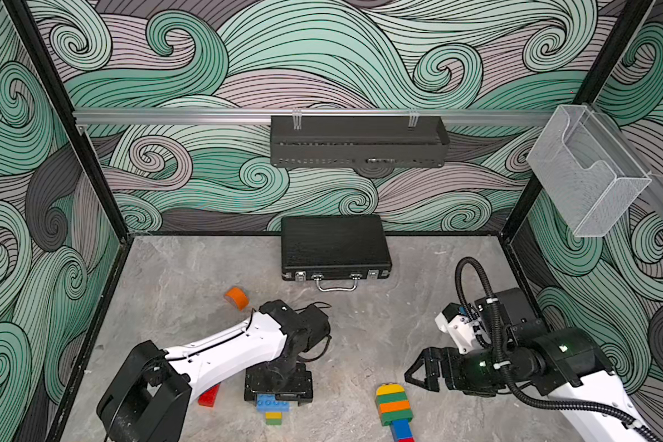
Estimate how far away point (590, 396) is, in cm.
45.1
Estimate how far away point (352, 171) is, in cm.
113.7
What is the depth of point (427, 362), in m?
0.634
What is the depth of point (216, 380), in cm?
52.2
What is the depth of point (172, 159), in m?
1.090
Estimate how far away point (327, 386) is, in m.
0.925
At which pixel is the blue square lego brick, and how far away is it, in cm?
(401, 430), 84.2 cm
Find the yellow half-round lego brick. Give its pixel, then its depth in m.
(386, 388), 0.888 m
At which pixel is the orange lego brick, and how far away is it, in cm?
(385, 407), 87.3 cm
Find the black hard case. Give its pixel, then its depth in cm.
(335, 250), 122.7 cm
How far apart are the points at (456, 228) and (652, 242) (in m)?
0.531
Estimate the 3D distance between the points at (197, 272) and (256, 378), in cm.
49.1
